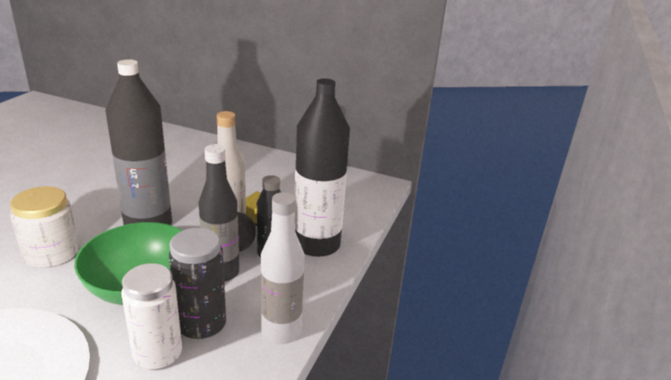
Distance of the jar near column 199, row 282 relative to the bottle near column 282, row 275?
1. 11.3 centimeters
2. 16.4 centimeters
1
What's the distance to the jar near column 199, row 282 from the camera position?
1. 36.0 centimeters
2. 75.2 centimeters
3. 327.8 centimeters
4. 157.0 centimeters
2
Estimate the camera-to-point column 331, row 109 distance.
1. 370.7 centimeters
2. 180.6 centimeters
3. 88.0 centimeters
3
